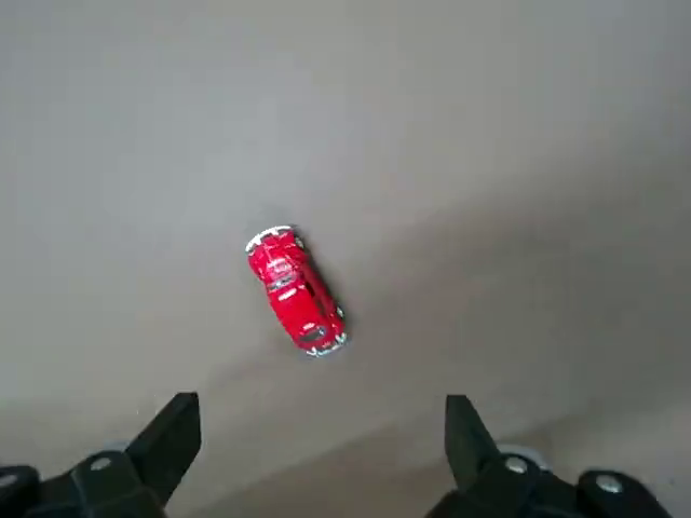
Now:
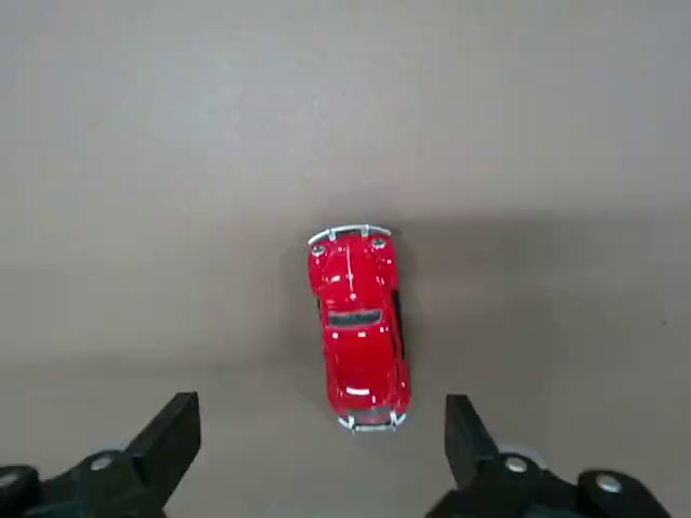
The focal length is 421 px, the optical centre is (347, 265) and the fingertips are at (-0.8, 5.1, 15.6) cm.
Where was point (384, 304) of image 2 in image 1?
[296, 268]
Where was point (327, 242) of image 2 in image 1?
[257, 246]
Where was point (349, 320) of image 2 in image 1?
[279, 284]
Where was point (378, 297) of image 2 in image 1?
[291, 265]
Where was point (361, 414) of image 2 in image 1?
[313, 342]
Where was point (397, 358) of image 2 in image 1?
[318, 297]
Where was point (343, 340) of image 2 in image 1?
[281, 298]
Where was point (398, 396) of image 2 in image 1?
[333, 323]
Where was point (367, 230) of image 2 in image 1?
[276, 230]
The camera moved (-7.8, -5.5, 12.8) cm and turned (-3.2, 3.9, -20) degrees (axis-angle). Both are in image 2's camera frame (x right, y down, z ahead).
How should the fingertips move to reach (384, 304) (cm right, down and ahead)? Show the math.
Match in image 1: (296, 268)
Lens distortion: small
Corrected for the turn = (296, 268) rotated by (3.2, -3.9, 20) degrees = (273, 222)
Disparity in x = 273 - 384 = -111 px
Pixels from centre = 273 - 347 = -74 px
Depth = (focal length * move right - pixels from centre * move ahead) / disparity = (421 * (-7.8) - (-74) * 12.8) / (-111) = (-3283.8 - (-947.2)) / (-111) = -2336.6 / (-111) = 21.1 cm
Right of the camera = (x - centre x) * depth / focal length = (384 - 347) * 21.1 / 421 = 1.9 cm
Down from the camera = (y - centre y) * depth / focal length = (304 - 265) * 21.1 / 421 = 2.0 cm
Offset = (right, down, depth) - fingertips = (1.9, 2.0, 21.1) - (-0.8, 5.1, 15.6) = (2.7, -3.1, 5.5) cm
Between the fingers? no
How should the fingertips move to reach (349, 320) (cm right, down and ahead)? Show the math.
Match in image 1: (279, 284)
Lens distortion: small
Corrected for the turn = (279, 284) rotated by (3.2, -3.9, 20) degrees = (251, 231)
Disparity in x = 251 - 349 = -98 px
Pixels from centre = 251 - 347 = -96 px
Depth = (focal length * move right - pixels from centre * move ahead) / disparity = (421 * (-7.8) - (-96) * 12.8) / (-98) = (-3283.8 - (-1228.8)) / (-98) = -2055 / (-98) = 21.0 cm
Right of the camera = (x - centre x) * depth / focal length = (349 - 347) * 21.0 / 421 = 0.1 cm
Down from the camera = (y - centre y) * depth / focal length = (320 - 265) * 21.0 / 421 = 2.7 cm
Offset = (right, down, depth) - fingertips = (0.1, 2.7, 21.0) - (-0.8, 5.1, 15.6) = (0.9, -2.4, 5.4) cm
Between the fingers? no
